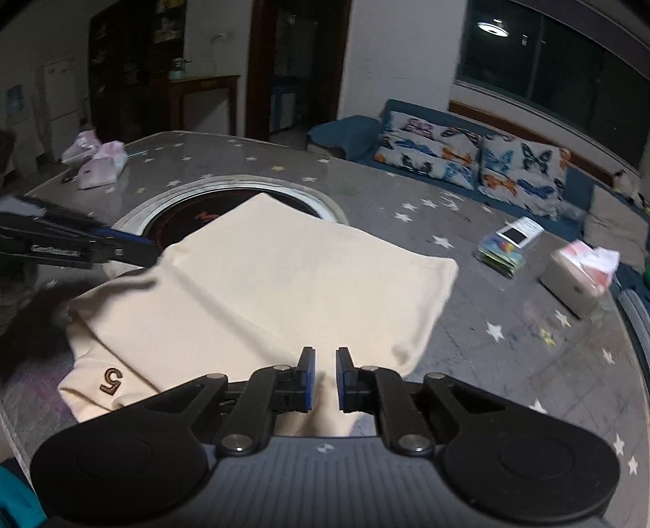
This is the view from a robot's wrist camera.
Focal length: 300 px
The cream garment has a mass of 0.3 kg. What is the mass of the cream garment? 0.3 kg
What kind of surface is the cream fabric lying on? It is lying on a grey tabletop decorated with stars.
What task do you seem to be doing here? Folding a cream garment
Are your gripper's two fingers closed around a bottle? No, there is no bottle between my gripper's fingers.
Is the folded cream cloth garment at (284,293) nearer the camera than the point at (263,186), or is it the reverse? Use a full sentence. Of the point at (263,186) and the folded cream cloth garment at (284,293), the one nearer the lens is the folded cream cloth garment at (284,293).
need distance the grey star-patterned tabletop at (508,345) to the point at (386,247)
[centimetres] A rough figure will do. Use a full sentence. From the grey star-patterned tabletop at (508,345) to the point at (386,247) it is 18 cm.
